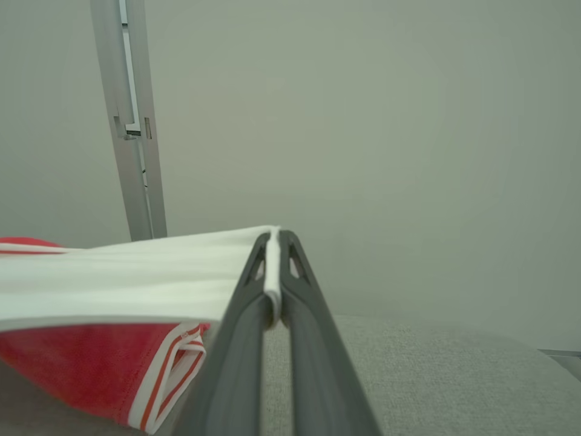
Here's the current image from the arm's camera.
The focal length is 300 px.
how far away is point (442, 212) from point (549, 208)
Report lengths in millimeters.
Approximately 194 mm
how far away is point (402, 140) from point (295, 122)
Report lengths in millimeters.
Approximately 179 mm
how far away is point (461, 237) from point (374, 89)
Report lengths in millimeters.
Approximately 321 mm
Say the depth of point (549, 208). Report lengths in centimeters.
Approximately 56.1 cm
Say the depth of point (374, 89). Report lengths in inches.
Approximately 18.5 in
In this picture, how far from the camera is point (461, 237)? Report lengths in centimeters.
Approximately 57.9 cm
